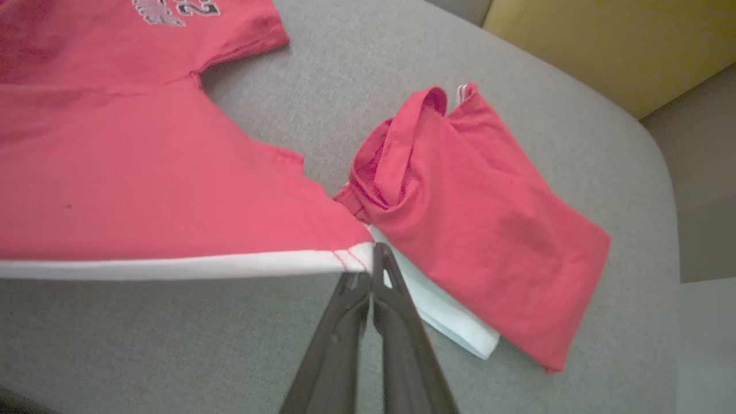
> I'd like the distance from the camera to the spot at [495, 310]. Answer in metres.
approx. 0.196 m
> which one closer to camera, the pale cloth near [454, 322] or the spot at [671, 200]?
the pale cloth near [454, 322]
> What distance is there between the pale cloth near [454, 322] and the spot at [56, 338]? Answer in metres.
approx. 0.268 m
